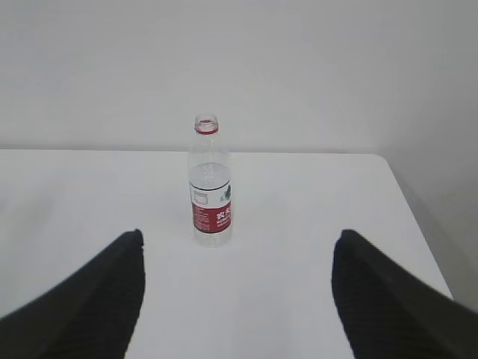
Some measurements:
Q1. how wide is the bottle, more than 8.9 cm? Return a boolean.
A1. False

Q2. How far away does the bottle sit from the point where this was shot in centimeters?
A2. Roughly 51.1 cm.

